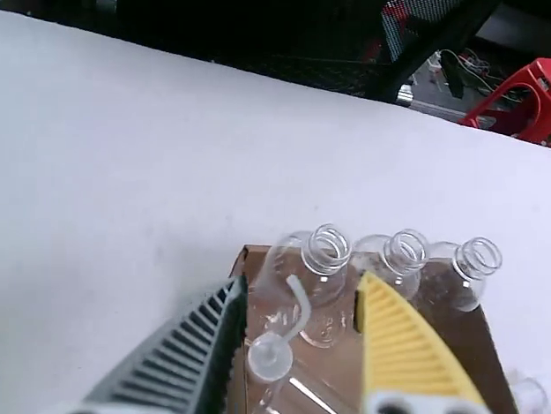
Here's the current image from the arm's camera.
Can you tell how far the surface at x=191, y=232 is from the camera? about 28.0cm
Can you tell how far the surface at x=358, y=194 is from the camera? about 34.8cm
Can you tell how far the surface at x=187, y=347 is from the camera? about 9.3cm
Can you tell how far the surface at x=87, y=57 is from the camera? about 33.9cm
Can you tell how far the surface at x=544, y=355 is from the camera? about 31.3cm
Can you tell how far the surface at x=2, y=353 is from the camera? about 20.8cm
